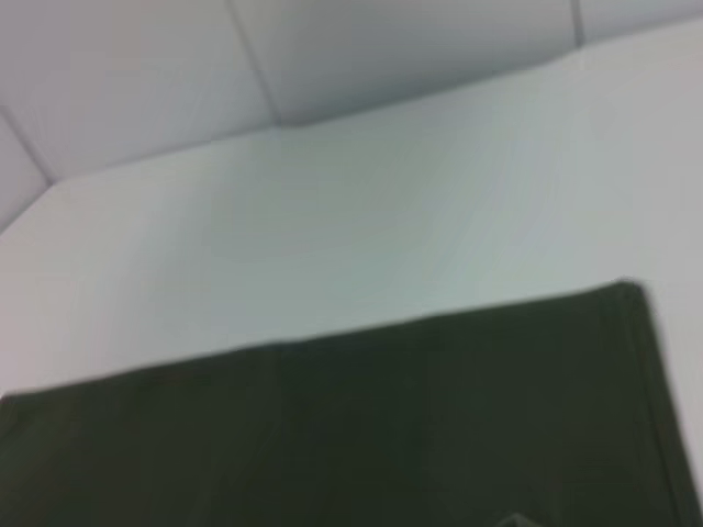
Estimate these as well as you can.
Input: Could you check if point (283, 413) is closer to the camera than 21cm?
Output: No.
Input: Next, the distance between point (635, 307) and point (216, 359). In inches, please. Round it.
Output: Around 12in.
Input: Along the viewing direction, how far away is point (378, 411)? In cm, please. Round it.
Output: Around 43cm.
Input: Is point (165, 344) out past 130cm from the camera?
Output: No.
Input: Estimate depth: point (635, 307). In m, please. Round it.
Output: Around 0.43m.
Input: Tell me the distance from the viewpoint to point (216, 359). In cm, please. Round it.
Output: Around 53cm.
